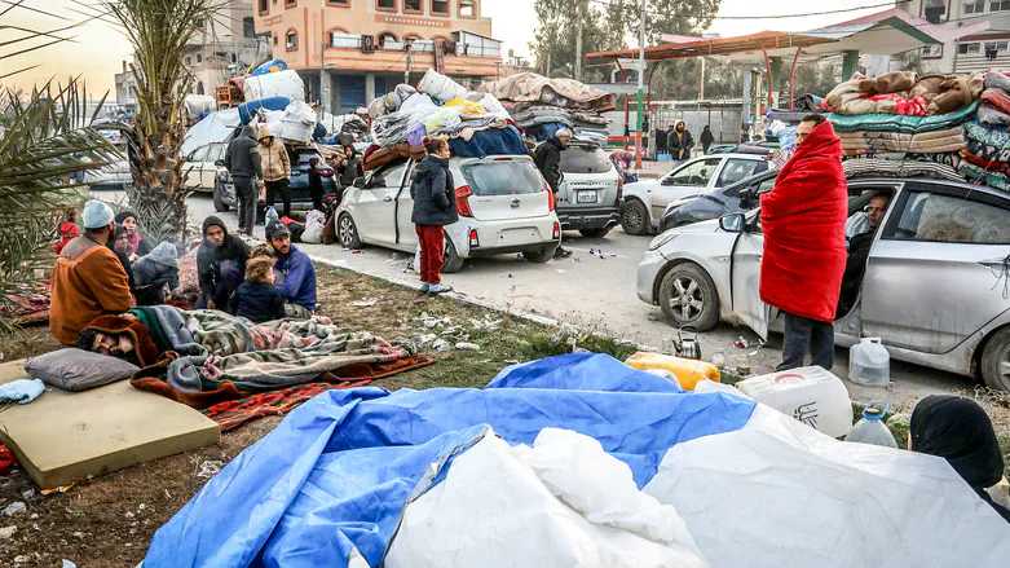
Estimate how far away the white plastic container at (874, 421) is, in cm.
400.8
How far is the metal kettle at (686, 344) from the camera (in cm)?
662.9
